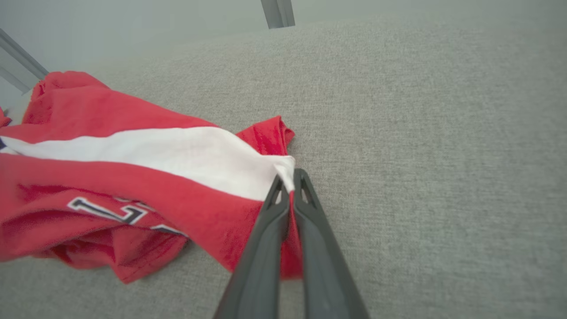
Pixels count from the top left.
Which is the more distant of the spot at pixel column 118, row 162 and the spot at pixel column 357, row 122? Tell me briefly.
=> It's the spot at pixel column 357, row 122.
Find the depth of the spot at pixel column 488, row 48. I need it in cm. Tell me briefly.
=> That's 16.5cm.
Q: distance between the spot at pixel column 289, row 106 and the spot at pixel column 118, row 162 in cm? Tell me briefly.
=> I'd say 11.7cm.
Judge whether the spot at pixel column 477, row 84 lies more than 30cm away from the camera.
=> No
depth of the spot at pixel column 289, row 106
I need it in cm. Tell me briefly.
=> Depth: 17.1cm.
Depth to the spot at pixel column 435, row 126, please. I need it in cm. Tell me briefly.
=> Close to 13.2cm.
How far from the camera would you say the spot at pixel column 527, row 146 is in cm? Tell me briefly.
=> It's about 11.2cm away.
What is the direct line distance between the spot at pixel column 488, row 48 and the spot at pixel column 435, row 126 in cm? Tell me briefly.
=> They're about 10.3cm apart.
